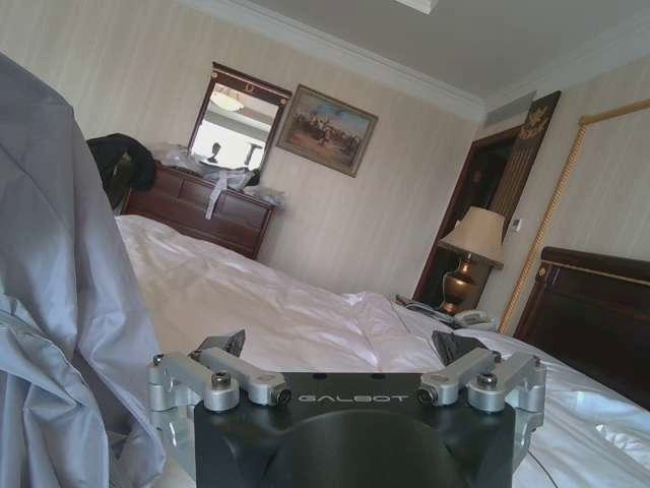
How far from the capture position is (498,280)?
2.655 m

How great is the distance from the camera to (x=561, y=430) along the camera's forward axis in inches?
30.69

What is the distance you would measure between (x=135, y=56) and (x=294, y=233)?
2172 millimetres

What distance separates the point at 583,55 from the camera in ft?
8.446

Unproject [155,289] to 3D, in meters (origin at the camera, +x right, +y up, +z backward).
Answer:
(-0.395, -0.102, -0.956)

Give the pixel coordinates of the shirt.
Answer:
(51,255)

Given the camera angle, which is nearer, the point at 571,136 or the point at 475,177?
the point at 571,136

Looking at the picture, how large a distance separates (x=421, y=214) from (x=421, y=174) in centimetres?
39.0

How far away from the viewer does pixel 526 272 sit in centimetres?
237.9

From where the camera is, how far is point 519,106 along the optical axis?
10.523ft

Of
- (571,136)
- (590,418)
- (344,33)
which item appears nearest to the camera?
(590,418)

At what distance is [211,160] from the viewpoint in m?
3.662

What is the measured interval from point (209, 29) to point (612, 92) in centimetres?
322.0

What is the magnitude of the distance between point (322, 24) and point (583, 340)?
10.511 ft

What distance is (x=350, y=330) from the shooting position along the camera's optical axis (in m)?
1.299

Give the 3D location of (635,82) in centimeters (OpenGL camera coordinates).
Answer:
(165.4, 85.9, -206.1)

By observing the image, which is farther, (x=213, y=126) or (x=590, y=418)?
(x=213, y=126)

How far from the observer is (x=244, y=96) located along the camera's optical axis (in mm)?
3663
